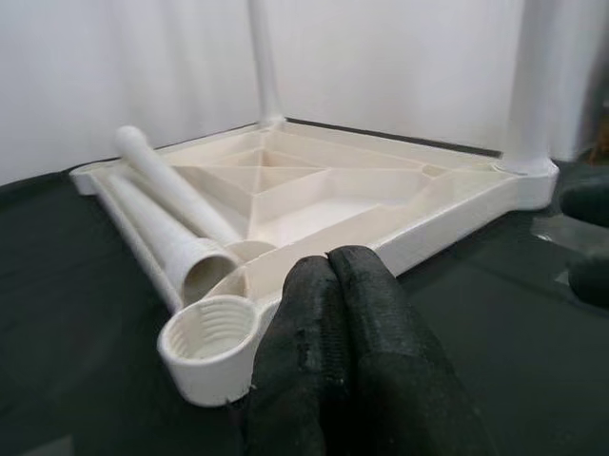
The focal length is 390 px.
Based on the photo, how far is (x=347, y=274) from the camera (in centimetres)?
8.0

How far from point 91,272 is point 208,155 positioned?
11.07 inches

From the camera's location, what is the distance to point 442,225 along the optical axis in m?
0.303

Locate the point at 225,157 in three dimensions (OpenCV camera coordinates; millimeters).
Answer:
(-122, -106, 575)

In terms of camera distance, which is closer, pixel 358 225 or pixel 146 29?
pixel 358 225

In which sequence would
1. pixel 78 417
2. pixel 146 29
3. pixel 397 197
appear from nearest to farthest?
pixel 78 417
pixel 397 197
pixel 146 29

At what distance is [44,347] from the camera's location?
0.269 meters

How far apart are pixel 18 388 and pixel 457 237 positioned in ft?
1.054

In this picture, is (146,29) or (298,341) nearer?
(298,341)

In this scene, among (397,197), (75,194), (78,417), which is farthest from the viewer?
(75,194)

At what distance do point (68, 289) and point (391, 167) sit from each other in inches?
13.00

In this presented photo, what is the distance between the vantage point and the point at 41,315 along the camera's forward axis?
30.0cm

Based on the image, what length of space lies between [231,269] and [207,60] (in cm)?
65.7

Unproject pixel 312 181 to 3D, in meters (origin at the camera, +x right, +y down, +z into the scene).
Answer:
(0.004, -0.049, 0.409)

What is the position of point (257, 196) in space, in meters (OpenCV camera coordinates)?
(-0.049, -0.031, 0.374)

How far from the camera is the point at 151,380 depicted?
0.758 feet

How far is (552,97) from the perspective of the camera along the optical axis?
1.092 feet

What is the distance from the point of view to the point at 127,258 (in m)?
0.357

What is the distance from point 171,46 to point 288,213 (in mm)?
537

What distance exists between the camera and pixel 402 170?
0.393 meters

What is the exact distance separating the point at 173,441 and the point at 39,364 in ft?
0.407

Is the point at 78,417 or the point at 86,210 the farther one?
the point at 86,210

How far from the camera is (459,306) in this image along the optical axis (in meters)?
0.258
